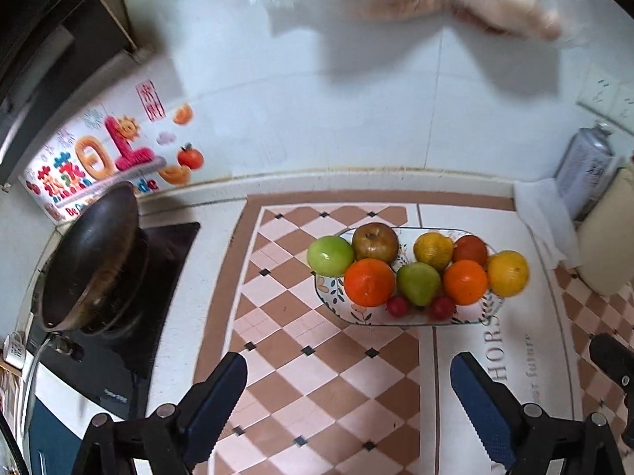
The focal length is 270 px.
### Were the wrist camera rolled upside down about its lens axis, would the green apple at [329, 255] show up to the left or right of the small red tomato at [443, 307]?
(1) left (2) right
2

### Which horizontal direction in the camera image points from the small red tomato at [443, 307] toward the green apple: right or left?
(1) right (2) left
2

